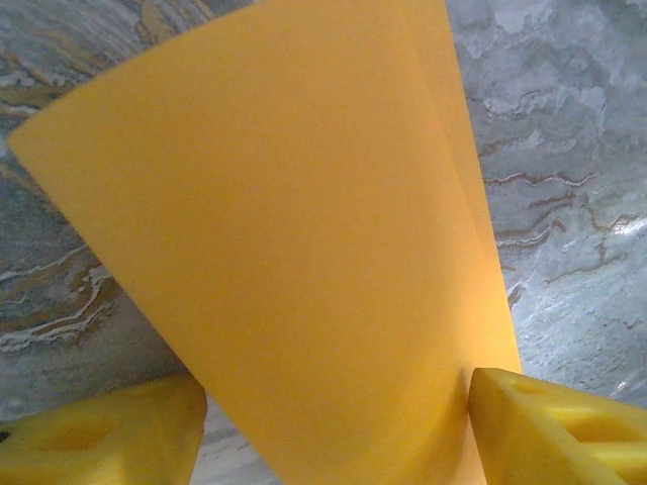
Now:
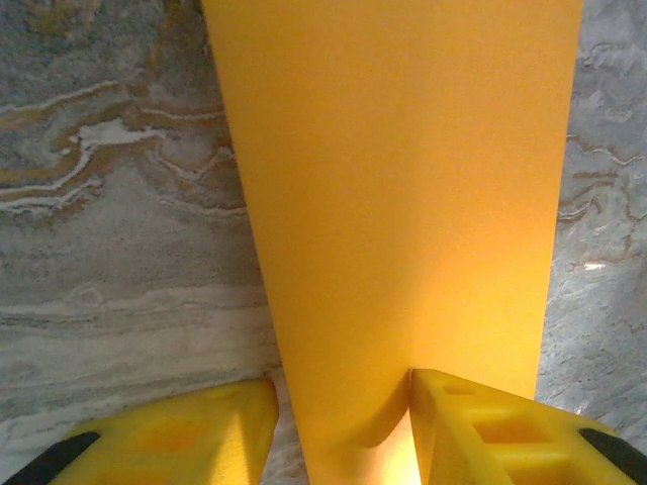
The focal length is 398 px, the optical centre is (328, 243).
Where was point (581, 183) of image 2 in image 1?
[538, 210]
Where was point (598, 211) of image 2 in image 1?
[563, 230]
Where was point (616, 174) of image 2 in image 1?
[572, 195]
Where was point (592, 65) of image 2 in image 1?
[524, 112]
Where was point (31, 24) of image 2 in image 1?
[45, 208]
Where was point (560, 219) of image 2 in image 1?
[524, 246]
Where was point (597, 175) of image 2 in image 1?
[553, 200]
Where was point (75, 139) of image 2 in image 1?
[86, 279]
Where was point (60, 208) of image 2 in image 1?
[83, 330]
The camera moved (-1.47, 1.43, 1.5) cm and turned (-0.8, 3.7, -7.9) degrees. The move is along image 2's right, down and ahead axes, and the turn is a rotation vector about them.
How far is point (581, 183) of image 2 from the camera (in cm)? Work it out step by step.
Match in image 1: (538, 210)
Lens distortion: small
Corrected for the turn = (538, 210) rotated by (0.8, -3.7, 7.9) degrees = (509, 232)
Parallax in x = 509 − 581 = -72 px
Pixels from centre = 509 − 328 = 181 px
Depth = (focal length × move right − pixels from centre × move ahead) ÷ parallax = (398 × (-1.47) − 181 × 1.5) ÷ (-72) = (-585.06 − 271.5) ÷ (-72) = -856.56 ÷ (-72) = 11.9 cm
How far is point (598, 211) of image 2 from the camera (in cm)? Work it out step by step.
Match in image 1: (563, 230)
Lens distortion: small
Corrected for the turn = (563, 230) rotated by (0.8, -3.7, 7.9) degrees = (530, 255)
Parallax in x = 530 − 598 = -68 px
Pixels from centre = 530 − 328 = 202 px
Depth = (focal length × move right − pixels from centre × move ahead) ÷ parallax = (398 × (-1.47) − 202 × 1.5) ÷ (-68) = (-585.06 − 303) ÷ (-68) = -888.06 ÷ (-68) = 13.1 cm
